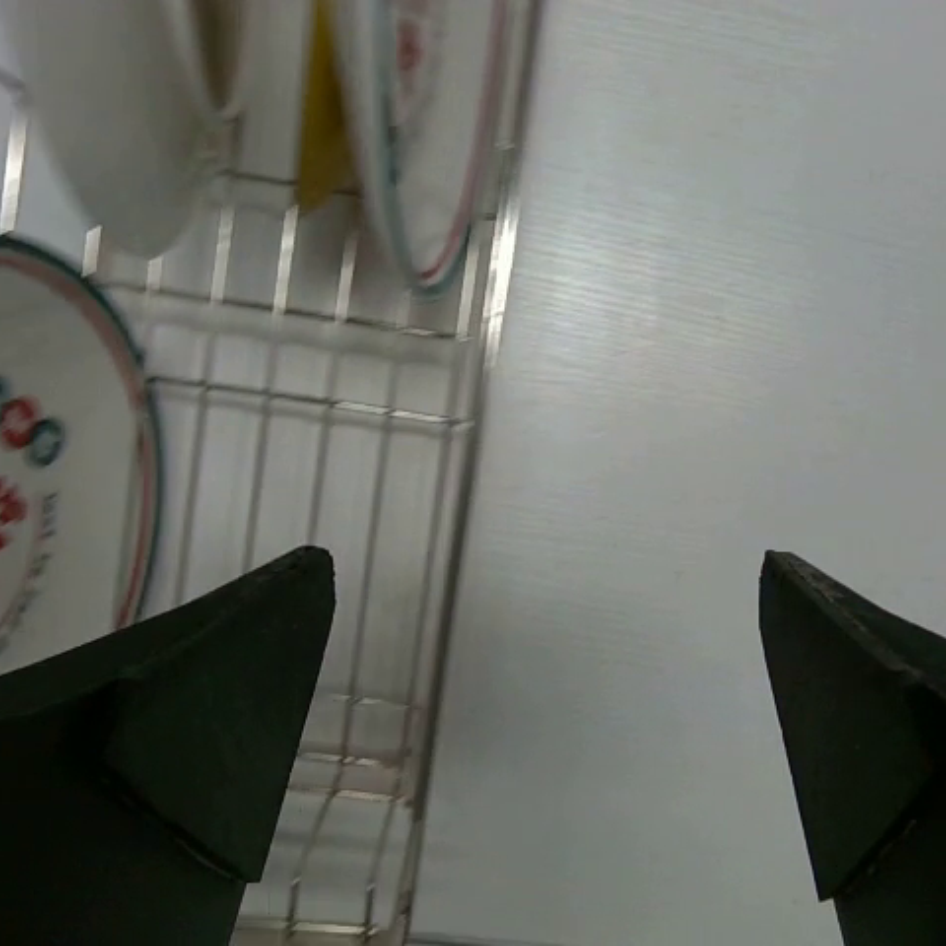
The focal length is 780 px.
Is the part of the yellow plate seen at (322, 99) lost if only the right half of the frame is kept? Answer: yes
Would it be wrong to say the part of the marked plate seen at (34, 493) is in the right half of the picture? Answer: yes
